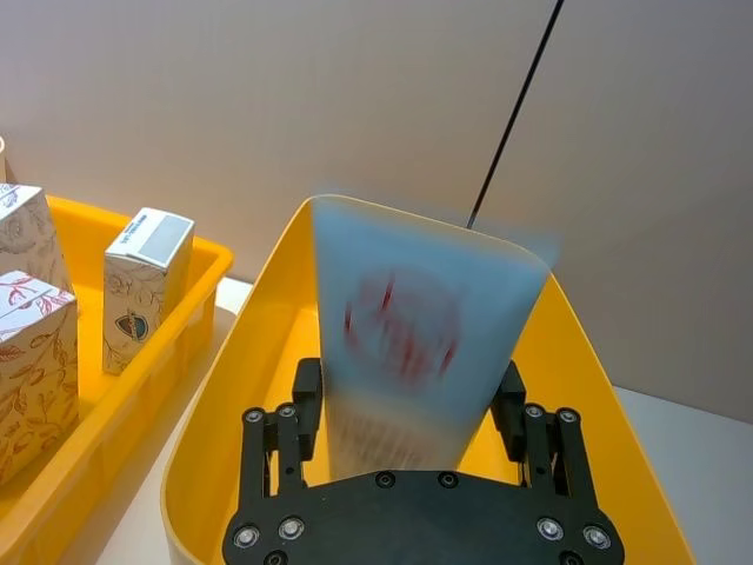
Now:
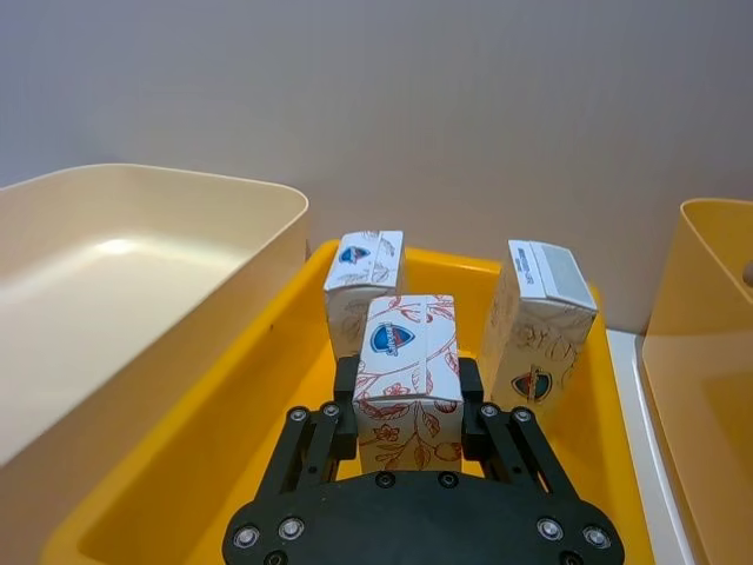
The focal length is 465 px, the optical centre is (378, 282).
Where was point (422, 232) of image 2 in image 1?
[130, 193]
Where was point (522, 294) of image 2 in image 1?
[108, 250]
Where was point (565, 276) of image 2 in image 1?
[161, 240]
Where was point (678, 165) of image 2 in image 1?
[324, 166]
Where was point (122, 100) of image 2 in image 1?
out of view
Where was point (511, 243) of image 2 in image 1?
[142, 210]
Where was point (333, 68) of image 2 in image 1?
[25, 20]
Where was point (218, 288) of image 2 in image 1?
out of view
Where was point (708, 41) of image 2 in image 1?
[333, 73]
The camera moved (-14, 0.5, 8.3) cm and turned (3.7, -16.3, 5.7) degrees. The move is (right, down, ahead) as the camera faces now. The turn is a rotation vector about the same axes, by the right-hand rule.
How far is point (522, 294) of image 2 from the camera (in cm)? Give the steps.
Match in image 1: (108, 250)
Lens distortion: small
Corrected for the turn = (108, 250) rotated by (-3.7, 16.3, -5.7) degrees = (263, 300)
Parallax in x = 263 - 522 = -259 px
Pixels from centre = 263 - 378 = -115 px
Depth = (focal length × move right - pixels from centre × move ahead) / parallax = (465 × (-14) - (-115) × 8.3) / (-259) = (-6510 - (-954.5)) / (-259) = -5555.5 / (-259) = 21.4 cm
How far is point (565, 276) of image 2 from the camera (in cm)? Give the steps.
Match in image 1: (161, 240)
Lens distortion: small
Corrected for the turn = (161, 240) rotated by (-3.7, 16.3, -5.7) degrees = (306, 286)
Parallax in x = 306 - 565 = -259 px
Pixels from centre = 306 - 378 = -72 px
Depth = (focal length × move right - pixels from centre × move ahead) / parallax = (465 × (-14) - (-72) × 8.3) / (-259) = (-6510 - (-597.6)) / (-259) = -5912.4 / (-259) = 22.8 cm
